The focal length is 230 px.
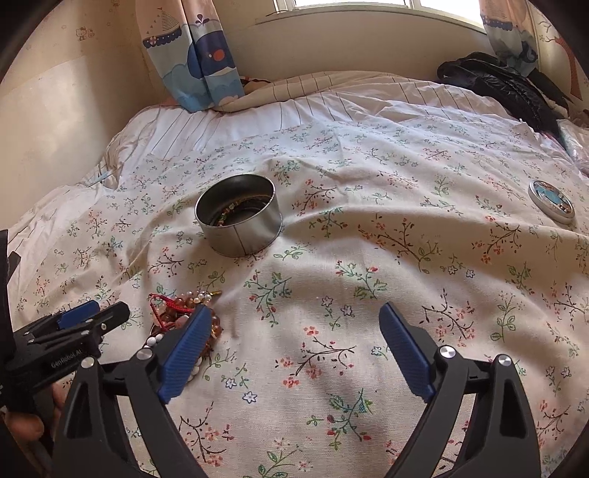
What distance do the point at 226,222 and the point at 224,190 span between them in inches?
1.78

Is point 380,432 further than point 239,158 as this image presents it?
No

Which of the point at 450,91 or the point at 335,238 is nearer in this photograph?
the point at 335,238

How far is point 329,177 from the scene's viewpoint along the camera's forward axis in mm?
273

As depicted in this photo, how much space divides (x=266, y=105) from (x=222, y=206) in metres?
0.628

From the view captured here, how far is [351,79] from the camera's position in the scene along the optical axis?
26.04 inches

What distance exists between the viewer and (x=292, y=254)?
0.228 metres

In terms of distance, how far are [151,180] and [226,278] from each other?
0.480m

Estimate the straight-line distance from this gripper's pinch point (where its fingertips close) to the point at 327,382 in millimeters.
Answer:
57

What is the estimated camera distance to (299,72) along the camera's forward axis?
2.622 feet

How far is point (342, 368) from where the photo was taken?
0.133m

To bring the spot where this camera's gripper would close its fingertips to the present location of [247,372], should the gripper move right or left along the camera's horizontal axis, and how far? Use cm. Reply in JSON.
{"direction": "left", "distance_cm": 3.6}

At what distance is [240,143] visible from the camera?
0.523m

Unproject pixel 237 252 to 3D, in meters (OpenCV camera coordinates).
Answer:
(-0.065, 0.006, 0.248)

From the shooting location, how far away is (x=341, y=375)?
0.426 ft

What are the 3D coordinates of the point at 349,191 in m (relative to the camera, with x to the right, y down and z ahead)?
(0.062, -0.064, 0.251)

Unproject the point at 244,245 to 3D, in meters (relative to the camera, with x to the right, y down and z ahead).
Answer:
(-0.056, -0.001, 0.243)

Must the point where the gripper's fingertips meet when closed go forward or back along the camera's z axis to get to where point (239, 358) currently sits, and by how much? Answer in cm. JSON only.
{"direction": "forward", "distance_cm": 2.8}

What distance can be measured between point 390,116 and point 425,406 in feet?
1.949

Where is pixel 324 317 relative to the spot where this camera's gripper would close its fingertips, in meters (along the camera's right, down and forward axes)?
(0.022, 0.021, 0.048)

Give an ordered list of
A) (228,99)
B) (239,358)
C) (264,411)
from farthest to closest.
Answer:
1. (228,99)
2. (239,358)
3. (264,411)

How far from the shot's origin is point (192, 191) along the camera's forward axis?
349mm

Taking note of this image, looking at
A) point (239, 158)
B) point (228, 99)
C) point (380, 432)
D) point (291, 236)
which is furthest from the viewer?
point (228, 99)

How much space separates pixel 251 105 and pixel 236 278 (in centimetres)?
79.8

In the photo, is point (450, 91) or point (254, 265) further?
point (450, 91)

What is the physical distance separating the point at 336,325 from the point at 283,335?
0.043 metres

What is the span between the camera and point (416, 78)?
0.728 metres
